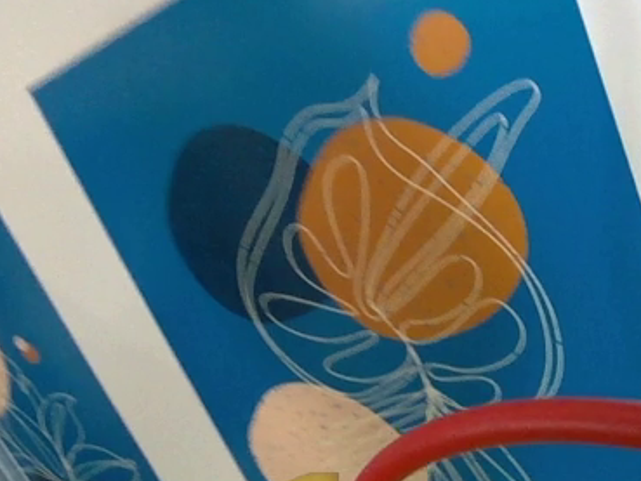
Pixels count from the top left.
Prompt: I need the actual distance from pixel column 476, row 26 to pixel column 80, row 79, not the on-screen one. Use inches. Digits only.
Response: 12.3

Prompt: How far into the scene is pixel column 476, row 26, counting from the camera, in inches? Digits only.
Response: 14.8

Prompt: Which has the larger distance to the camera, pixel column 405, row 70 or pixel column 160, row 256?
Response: pixel column 160, row 256

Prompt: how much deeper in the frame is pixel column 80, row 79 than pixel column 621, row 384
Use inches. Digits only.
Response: 4.3

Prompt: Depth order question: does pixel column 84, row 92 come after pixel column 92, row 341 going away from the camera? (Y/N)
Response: N

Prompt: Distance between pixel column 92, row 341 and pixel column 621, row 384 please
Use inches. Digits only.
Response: 19.0

